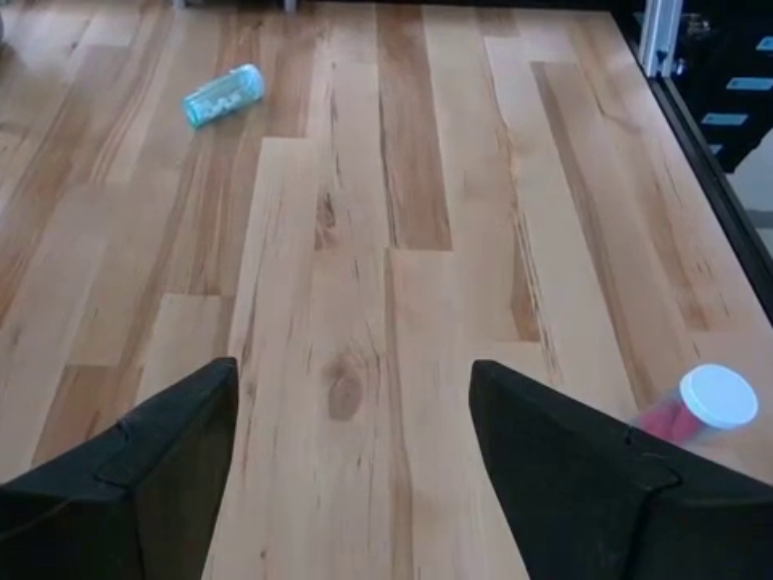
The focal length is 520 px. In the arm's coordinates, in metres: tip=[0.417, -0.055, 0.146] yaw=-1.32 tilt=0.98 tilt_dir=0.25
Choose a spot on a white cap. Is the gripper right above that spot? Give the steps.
White cap: pixel (717, 393)
Going straight down, the gripper lands at: (341, 542)
Gap right in the picture ≈ 0.155 m
Gap up in the picture ≈ 0.043 m
Picture right, in the arm's axes = (cos(yaw), sin(yaw)) = (cos(-1.32), sin(-1.32)) = (0.248, -0.969)
Picture up, in the arm's axes = (-sin(yaw), cos(yaw)) = (0.969, 0.248)
Move = gap right × picture right + gap up × picture up = 0.155 × (0.248, -0.969) + 0.043 × (0.969, 0.248) = (0.080, -0.140) m
New position = tip + move = (0.417, -0.055) + (0.080, -0.140) = (0.497, -0.195) m
Length of the move = √(0.080² + (-0.140)²) = 0.161 m
Lined up (within 0.02 m)? 0.161 ≥ 0.02, so no
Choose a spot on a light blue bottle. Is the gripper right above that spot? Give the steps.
Light blue bottle: pixel (234, 91)
Going straight down, the gripper lands at: (341, 542)
Gap right in the picture ≈ -0.074 m
Gap up in the picture ≈ 0.315 m
Picture right, in the arm's axes = (cos(yaw), sin(yaw)) = (cos(-1.32), sin(-1.32)) = (0.248, -0.969)
Picture up, in the arm's axes = (-sin(yaw), cos(yaw)) = (0.969, 0.248)
Move = gap right × picture right + gap up × picture up = -0.074 × (0.248, -0.969) + 0.315 × (0.969, 0.248) = (0.287, 0.150) m
New position = tip + move = (0.417, -0.055) + (0.287, 0.150) = (0.704, 0.095) m
Length of the move = √(0.287² + 0.150²) = 0.324 m
Lined up (within 0.02 m)? 0.324 ≥ 0.02, so no
